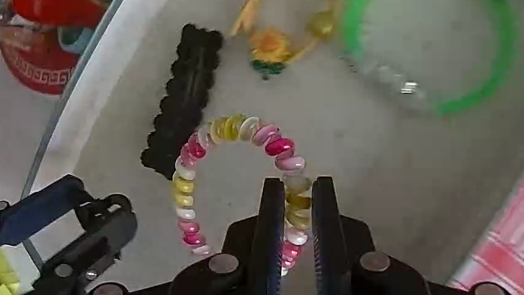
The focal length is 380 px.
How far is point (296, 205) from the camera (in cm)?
11.6
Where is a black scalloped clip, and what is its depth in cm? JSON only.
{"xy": [197, 55], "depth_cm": 18.5}
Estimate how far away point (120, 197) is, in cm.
16.6
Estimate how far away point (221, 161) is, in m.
0.179
